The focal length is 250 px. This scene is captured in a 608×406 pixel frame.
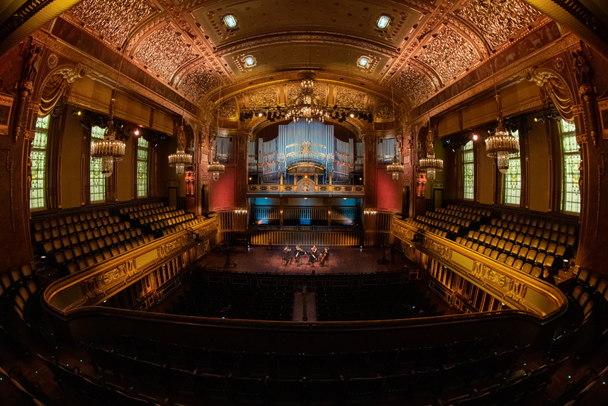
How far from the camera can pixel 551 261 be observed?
617 centimetres

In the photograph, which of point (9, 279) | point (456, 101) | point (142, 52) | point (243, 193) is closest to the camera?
point (9, 279)

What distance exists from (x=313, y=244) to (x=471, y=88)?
34.1 feet

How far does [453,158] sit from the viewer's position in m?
13.8

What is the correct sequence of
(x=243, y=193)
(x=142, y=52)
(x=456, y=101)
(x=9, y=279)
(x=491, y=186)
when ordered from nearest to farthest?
1. (x=9, y=279)
2. (x=142, y=52)
3. (x=456, y=101)
4. (x=491, y=186)
5. (x=243, y=193)

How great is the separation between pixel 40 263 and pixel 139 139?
8273 mm

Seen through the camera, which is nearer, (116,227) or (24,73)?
(24,73)

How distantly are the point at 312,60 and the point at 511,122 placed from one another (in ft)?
26.7

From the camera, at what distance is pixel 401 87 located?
38.2 ft

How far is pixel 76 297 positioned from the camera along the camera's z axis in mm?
5688

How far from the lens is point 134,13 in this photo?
6.52 meters

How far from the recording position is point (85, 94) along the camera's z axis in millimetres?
7219

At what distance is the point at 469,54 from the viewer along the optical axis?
26.1ft

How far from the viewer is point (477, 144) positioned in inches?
487

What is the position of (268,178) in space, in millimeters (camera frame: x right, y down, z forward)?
(-2125, -1448, 15078)

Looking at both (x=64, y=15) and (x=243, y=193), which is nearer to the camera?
(x=64, y=15)

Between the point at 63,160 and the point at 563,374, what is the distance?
47.8ft

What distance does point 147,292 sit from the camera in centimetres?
834

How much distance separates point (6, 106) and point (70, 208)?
5.89 metres

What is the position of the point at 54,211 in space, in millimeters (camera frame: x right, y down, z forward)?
(-8720, 299, 8883)

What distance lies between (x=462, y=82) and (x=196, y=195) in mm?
12204

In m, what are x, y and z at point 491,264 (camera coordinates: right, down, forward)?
(5.13, 1.69, 6.96)

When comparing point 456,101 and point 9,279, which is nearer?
point 9,279
